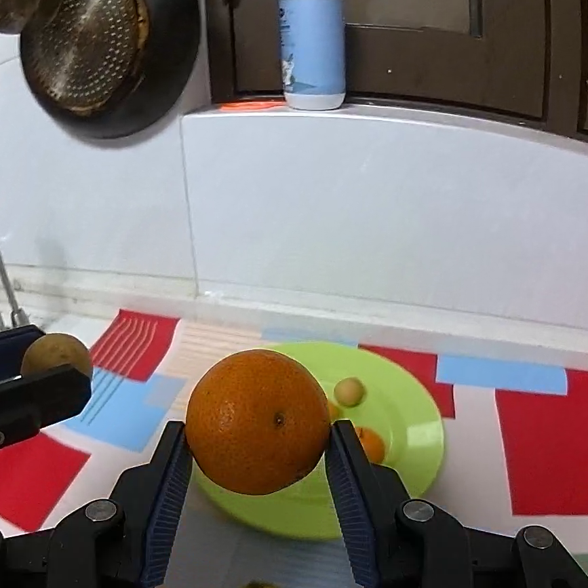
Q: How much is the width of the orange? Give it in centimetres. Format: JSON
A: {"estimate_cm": 3.8}
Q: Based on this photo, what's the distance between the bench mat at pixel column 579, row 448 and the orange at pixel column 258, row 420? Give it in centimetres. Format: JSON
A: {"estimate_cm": 37.7}
